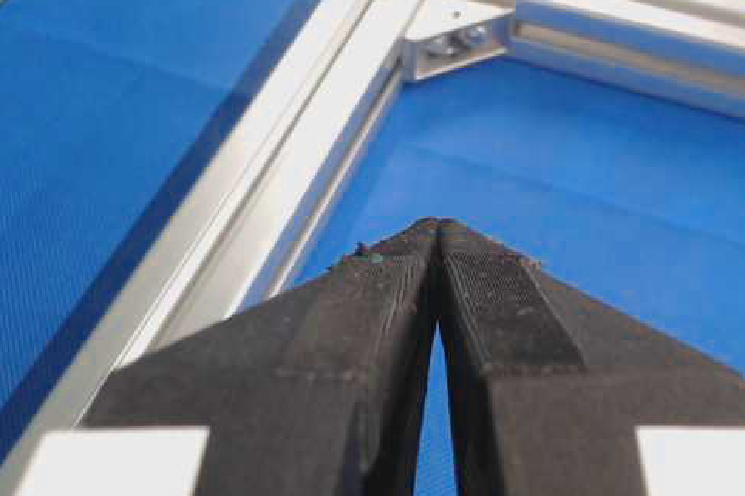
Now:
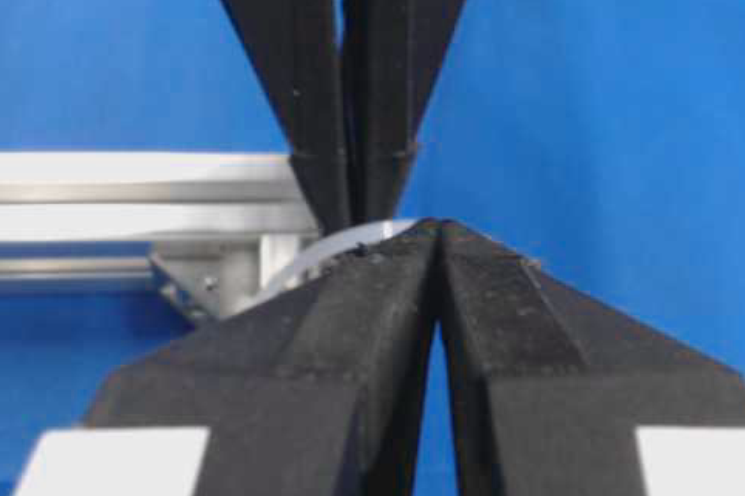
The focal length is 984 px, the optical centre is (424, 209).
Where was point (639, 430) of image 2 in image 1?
on the gripper
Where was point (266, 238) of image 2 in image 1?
out of view
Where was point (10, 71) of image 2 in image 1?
out of view
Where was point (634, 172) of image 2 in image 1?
out of view
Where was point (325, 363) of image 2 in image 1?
on the gripper
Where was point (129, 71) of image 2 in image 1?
out of view
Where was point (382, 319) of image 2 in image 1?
on the gripper
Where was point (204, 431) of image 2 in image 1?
on the gripper
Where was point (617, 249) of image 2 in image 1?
out of view
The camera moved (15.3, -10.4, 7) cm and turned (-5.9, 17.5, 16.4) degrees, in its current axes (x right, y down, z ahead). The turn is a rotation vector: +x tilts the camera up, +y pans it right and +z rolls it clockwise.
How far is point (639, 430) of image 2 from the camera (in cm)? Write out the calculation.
Same point in image 1: it moves with the camera, so can't triangulate
Estimated depth ≈ 7.0 cm
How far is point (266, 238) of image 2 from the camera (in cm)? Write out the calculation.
Same point in image 1: out of view, so can't triangulate
Estimated depth ≈ 26.8 cm
